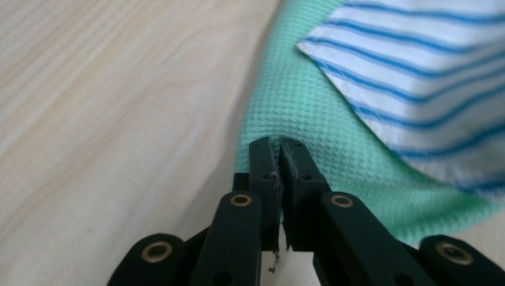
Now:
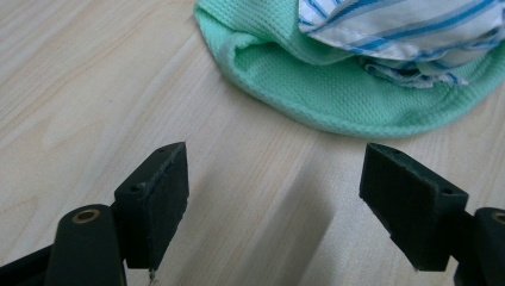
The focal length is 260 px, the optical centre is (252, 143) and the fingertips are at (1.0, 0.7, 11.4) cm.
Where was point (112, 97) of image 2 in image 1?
[93, 225]
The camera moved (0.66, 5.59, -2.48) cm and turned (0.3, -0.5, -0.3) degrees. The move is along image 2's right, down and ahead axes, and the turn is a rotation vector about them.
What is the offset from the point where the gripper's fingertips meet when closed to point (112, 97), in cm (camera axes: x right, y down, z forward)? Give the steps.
Match in image 1: (93, 225)
Lens distortion: small
Corrected for the turn = (93, 225) rotated by (-0.3, 0.5, 0.3) degrees = (95, 225)
Shift in y = 225 − 97 = 128 px
Pixels from centre = 225 − 143 = 82 px
Depth = (focal length × move down − pixels from centre × move ahead) ÷ shift = (260 × 5.59 − 82 × (-2.48)) ÷ 128 = (1453.4 − (-203.36)) ÷ 128 = 1656.76 ÷ 128 = 12.9 cm
Right of the camera = (x − centre x) × depth ÷ focal length = (112 − 252) × 12.9 ÷ 260 = -6.9 cm
Down from the camera = (y − centre y) × depth ÷ focal length = (97 − 143) × 12.9 ÷ 260 = -2.3 cm
From the fingertips = (right, down, depth) − fingertips = (-6.9, -2.3, 12.9) − (1.0, 0.7, 11.4) = (-7.9, -3.0, 1.5) cm
Between the fingers? no
